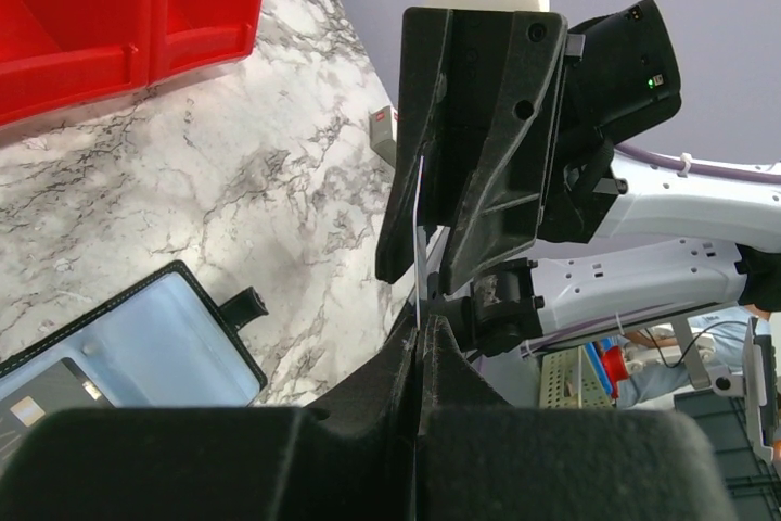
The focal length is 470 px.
**I need to know whether the dark VIP card is less than 10 centimeters from the hand's fingertips. Answer yes or no.**
No

